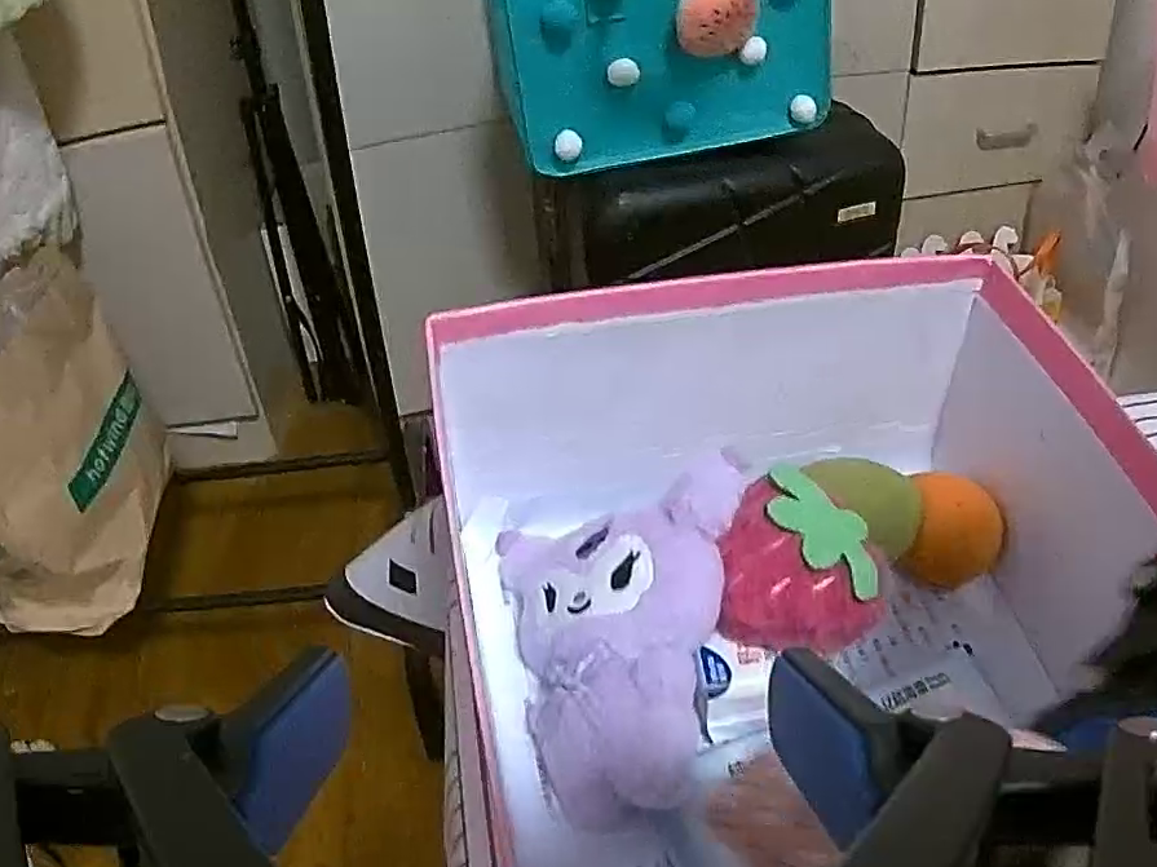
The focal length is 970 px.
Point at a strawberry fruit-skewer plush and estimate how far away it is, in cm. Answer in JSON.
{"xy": [811, 569], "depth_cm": 28.3}
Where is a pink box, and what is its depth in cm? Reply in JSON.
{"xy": [1095, 401], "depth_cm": 26.8}
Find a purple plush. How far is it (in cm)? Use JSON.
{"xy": [604, 640], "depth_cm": 28.5}
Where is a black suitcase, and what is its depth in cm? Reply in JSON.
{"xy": [720, 200], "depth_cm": 84.5}
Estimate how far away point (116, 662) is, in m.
1.095
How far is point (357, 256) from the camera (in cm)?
81.1
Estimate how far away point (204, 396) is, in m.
1.238
